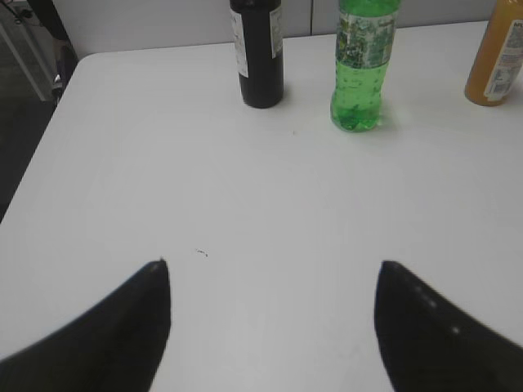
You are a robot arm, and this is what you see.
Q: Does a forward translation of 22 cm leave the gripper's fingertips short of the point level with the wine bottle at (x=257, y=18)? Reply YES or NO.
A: YES
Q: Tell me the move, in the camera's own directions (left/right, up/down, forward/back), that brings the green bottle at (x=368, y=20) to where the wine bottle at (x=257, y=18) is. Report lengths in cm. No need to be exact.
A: 10 cm to the left, 3 cm up and 6 cm forward
